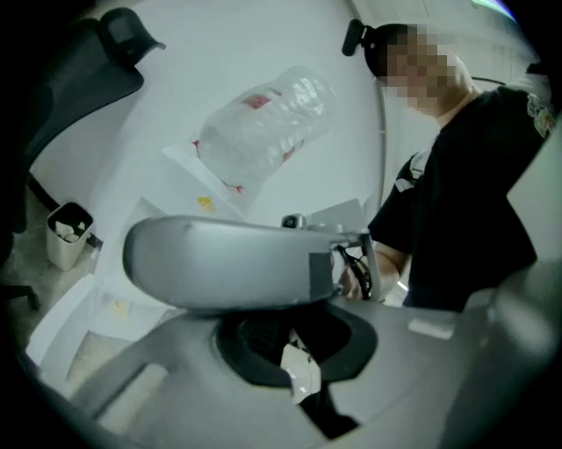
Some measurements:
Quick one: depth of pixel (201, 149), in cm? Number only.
29
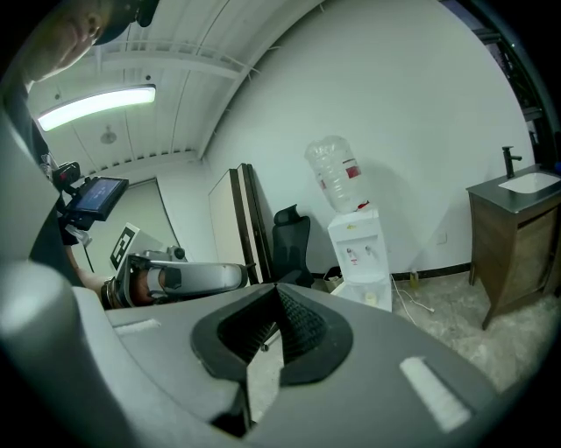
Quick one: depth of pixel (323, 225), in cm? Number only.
127
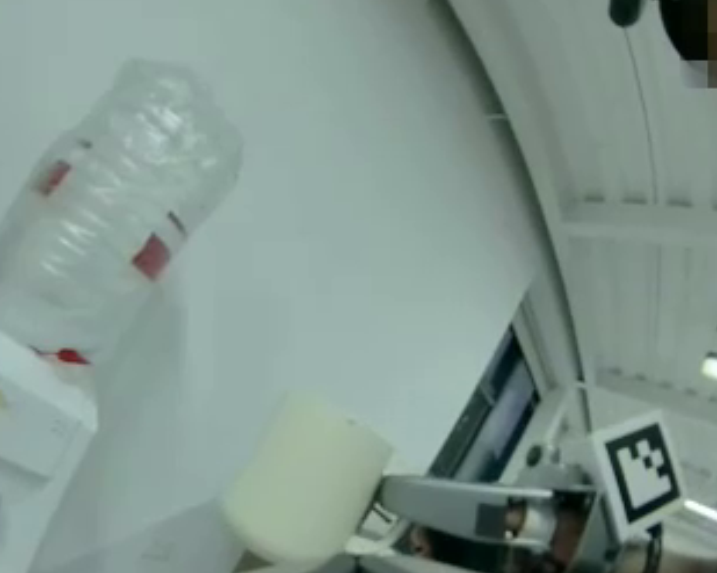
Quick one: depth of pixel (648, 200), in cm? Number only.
190
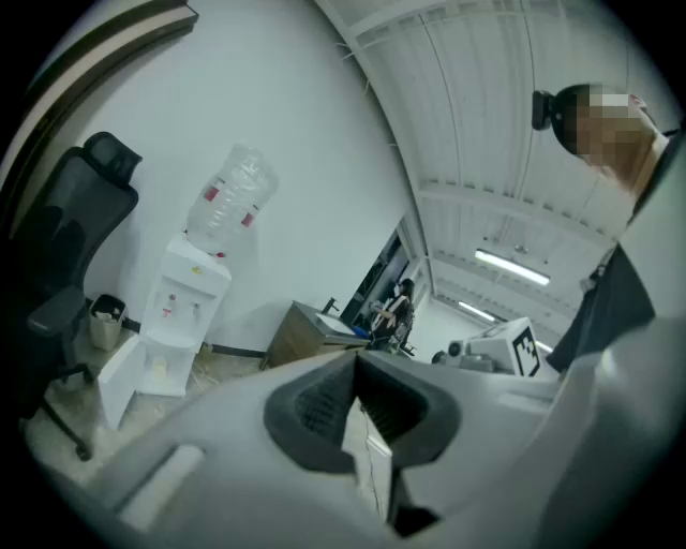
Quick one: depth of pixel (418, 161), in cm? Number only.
191
